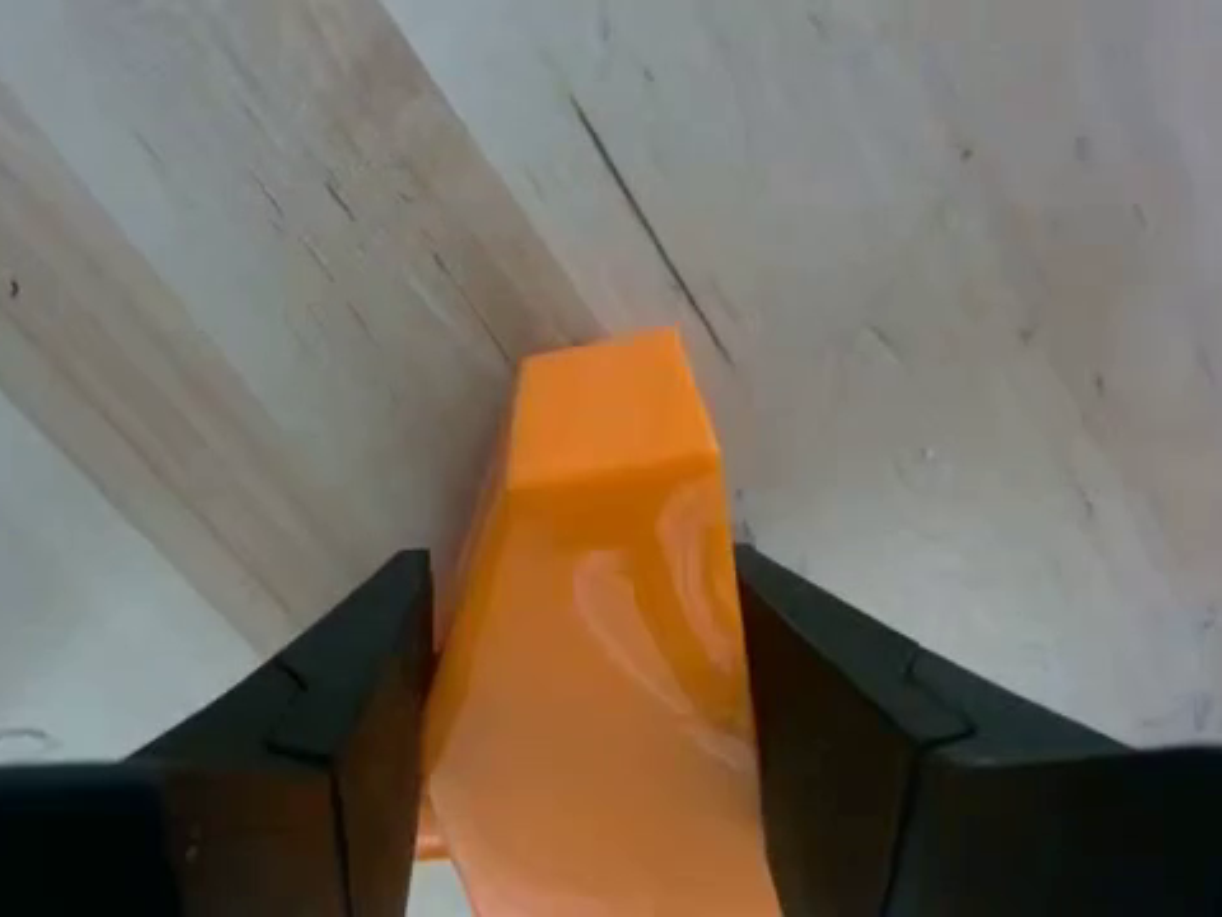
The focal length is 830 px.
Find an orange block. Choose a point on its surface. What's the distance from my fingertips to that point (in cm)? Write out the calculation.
Where the fingertips would meet: at (588, 596), depth ≈ 10.9 cm
Orange block: at (594, 793), depth ≈ 9.1 cm
Ahead = object depth - fingertip depth = 9.1 - 10.9 = -1.8 cm
Right of the fingertips ≈ -0.1 cm
Down from the fingertips ≈ 1.9 cm
Total distance = sqrt(ahead^2 + right^2 + down^2) = sqrt((-1.8)^2 + (-0.1)^2 + 1.9^2) = 2.6 cm
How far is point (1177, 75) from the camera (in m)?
0.087
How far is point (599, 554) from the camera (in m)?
0.082
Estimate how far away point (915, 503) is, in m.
0.109
